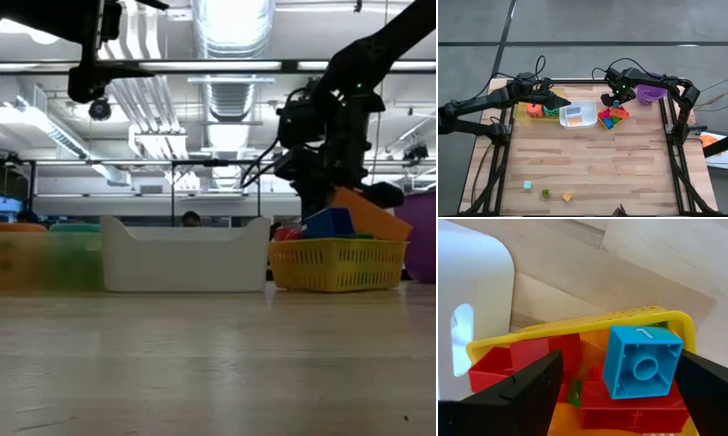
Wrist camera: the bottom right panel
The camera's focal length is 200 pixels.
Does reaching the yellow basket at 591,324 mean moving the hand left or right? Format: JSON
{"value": "left"}
